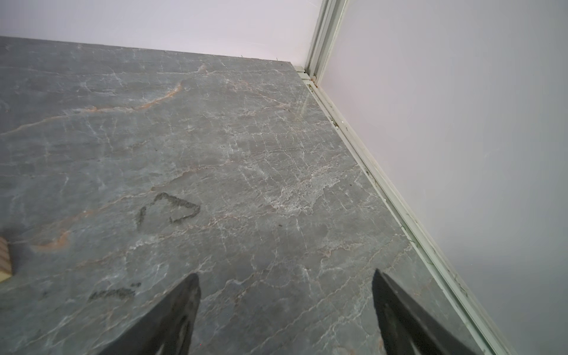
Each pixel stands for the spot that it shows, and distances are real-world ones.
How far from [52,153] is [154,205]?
110 mm

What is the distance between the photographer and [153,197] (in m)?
0.184

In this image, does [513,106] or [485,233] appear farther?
[485,233]

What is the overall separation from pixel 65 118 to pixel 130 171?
0.102m

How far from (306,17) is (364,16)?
0.120 meters

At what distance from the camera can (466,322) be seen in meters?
0.179

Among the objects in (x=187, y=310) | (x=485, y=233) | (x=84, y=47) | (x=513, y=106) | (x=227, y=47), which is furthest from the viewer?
(x=227, y=47)

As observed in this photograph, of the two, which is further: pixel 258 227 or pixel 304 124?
pixel 304 124

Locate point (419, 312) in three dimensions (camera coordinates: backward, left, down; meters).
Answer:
(-0.067, -0.045, 0.044)

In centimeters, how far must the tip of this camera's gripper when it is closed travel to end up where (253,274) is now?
7.9

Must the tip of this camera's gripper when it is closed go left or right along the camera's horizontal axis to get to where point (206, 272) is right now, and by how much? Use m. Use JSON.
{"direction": "left", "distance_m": 0.063}

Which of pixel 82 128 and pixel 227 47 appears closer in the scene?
pixel 82 128

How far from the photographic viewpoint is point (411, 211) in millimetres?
304

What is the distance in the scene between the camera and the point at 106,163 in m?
0.194

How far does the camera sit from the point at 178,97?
0.916ft

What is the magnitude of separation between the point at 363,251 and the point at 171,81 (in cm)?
33.6

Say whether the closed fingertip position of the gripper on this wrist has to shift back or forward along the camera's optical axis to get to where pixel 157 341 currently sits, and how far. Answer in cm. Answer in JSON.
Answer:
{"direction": "back", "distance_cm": 2.6}

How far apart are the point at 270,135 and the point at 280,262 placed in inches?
6.24

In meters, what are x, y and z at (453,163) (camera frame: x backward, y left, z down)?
(-0.257, -0.217, -0.012)

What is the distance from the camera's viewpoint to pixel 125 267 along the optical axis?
147mm

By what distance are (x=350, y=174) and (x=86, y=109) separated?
0.326m

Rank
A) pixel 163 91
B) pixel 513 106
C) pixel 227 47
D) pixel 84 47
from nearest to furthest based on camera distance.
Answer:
1. pixel 513 106
2. pixel 163 91
3. pixel 84 47
4. pixel 227 47

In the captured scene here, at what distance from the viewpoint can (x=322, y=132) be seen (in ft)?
1.015

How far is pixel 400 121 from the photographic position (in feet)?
1.016

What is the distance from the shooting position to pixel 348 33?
0.377m

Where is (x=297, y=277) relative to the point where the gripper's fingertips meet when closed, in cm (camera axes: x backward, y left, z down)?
(-7.5, -1.0, 3.3)

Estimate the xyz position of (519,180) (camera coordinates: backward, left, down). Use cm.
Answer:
(-20.7, -24.6, 0.7)
